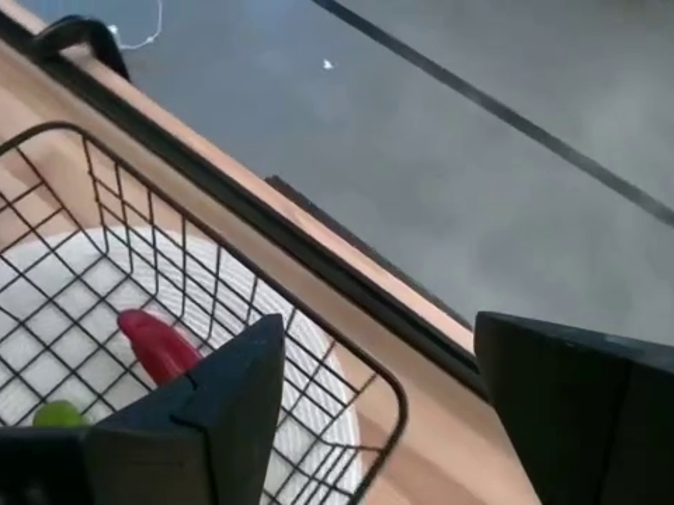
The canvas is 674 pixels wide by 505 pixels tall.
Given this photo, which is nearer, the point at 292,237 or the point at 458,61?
the point at 292,237

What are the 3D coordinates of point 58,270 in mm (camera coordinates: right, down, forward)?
(-228, 14, 373)

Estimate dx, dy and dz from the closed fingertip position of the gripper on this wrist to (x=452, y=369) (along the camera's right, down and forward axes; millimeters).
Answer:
(85, 79, 270)

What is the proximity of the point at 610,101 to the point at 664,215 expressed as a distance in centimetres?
52.8

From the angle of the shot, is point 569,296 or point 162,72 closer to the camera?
point 569,296

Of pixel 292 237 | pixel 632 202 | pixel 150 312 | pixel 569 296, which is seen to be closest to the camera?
pixel 150 312

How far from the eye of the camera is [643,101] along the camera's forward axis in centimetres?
182.4

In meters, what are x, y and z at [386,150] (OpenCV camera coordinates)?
(0.169, -0.344, 1.538)

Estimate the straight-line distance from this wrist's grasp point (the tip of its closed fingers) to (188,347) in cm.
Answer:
25.5

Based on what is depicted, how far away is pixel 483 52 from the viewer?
182.0 cm

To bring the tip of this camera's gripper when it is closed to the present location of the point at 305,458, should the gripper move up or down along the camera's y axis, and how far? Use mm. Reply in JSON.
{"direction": "down", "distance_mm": 133}

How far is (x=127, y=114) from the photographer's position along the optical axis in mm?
445

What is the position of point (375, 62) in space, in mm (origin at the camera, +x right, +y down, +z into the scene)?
(148, -725, 1729)

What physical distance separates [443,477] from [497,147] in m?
1.460

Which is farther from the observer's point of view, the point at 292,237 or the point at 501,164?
the point at 501,164

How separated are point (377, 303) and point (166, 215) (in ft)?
0.668

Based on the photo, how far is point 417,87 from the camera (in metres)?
1.699

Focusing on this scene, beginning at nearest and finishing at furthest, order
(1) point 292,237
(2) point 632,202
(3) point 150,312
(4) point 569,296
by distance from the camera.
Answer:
1. (3) point 150,312
2. (1) point 292,237
3. (4) point 569,296
4. (2) point 632,202

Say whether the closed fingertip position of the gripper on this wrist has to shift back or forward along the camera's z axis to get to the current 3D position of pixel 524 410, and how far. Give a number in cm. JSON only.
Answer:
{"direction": "back", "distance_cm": 2.4}

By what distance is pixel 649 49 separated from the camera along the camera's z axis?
6.503 feet

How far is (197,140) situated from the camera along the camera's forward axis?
439mm

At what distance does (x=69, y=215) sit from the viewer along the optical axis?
1.283ft

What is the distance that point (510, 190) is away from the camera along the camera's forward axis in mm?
1529

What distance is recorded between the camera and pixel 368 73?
1.697 metres

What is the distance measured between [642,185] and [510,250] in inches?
24.80

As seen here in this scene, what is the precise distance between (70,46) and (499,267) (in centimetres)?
122.9

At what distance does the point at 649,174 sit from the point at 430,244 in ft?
3.057
